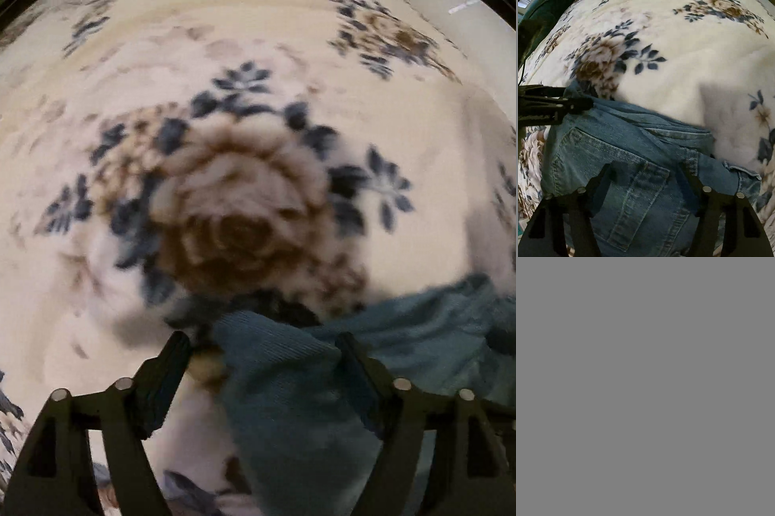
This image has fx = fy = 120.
Q: Give me the depth of the point at (x=720, y=173).
(A) 31 millimetres (B) 54 millimetres (C) 168 millimetres (D) 95 millimetres
A: D
Q: Depth to the point at (x=654, y=206), please.
(A) 102 millimetres (B) 32 millimetres (C) 48 millimetres (D) 70 millimetres
A: A
Q: Which is more close to camera, the point at (x=696, y=143) or the point at (x=563, y=165)?
(A) the point at (x=696, y=143) (B) the point at (x=563, y=165)
A: A
